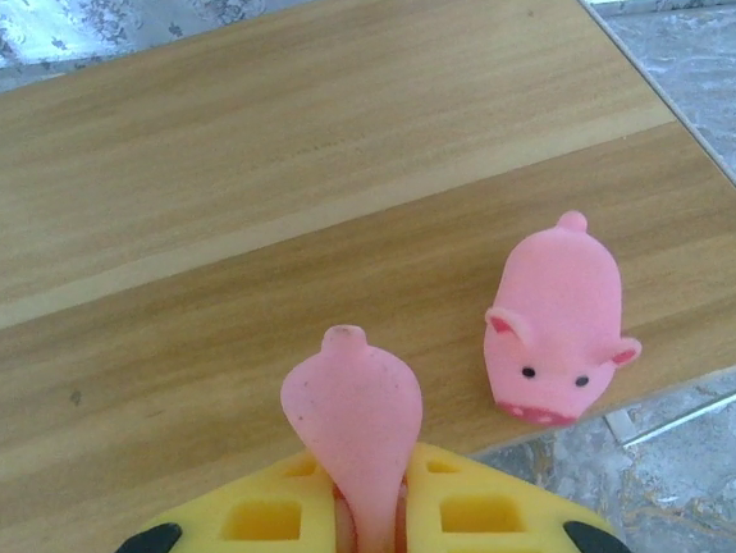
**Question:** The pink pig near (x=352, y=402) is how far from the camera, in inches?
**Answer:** 3.4in.

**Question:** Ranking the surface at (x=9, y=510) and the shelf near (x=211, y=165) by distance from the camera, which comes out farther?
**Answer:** The shelf near (x=211, y=165).

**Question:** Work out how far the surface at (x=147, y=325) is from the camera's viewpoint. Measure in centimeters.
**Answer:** 15.3cm.

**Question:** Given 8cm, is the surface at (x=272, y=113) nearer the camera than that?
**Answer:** No.

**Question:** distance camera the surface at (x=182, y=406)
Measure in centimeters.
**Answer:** 13.9cm.

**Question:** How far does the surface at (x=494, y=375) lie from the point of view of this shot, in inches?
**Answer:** 4.7in.

